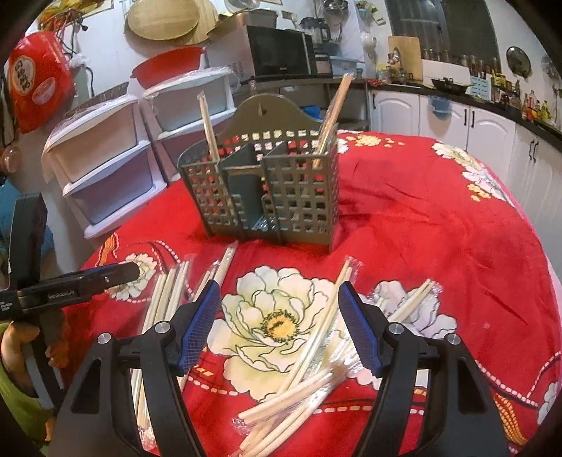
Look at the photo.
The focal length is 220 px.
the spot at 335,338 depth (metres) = 0.151
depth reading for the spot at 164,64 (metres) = 0.488
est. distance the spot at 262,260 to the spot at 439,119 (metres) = 1.677
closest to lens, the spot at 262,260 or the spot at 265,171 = spot at 265,171
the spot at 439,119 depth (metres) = 1.079
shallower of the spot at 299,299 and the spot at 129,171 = spot at 299,299
